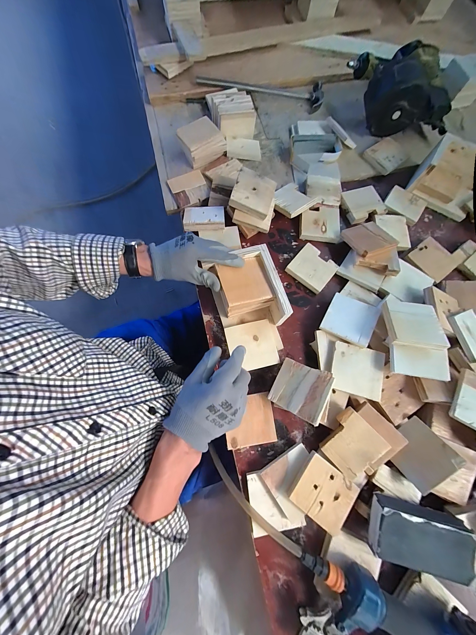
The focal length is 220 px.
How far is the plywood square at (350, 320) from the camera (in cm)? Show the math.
Edge pixels: (326, 310), (374, 329)
Actual span parallel to the image plane ≈ 10.2 cm
Span in the image = √((374 - 326)² + (329 - 310)²) = 52 px
Distance from the camera = focal length · actual span / span in the image = 220 · 10.2 / 52 = 43.2 cm
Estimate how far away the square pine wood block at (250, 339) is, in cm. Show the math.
Edge pixels: (228, 350), (278, 338)
Actual span parallel to the image plane ≈ 10.0 cm
Span in the image = √((278 - 228)² + (350 - 338)²) = 51 px
Distance from the camera = focal length · actual span / span in the image = 220 · 10.0 / 51 = 43.1 cm
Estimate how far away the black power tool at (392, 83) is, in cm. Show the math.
Edge pixels: (417, 40), (440, 135)
Actual span parallel to the image plane ≈ 26.3 cm
Span in the image = √((440 - 417)² + (135 - 40)²) = 98 px
Distance from the camera = focal length · actual span / span in the image = 220 · 26.3 / 98 = 59.0 cm
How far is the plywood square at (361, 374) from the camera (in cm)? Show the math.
Edge pixels: (332, 364), (383, 378)
Actual span parallel to the image plane ≈ 10.0 cm
Span in the image = √((383 - 332)² + (378 - 364)²) = 53 px
Distance from the camera = focal length · actual span / span in the image = 220 · 10.0 / 53 = 41.5 cm
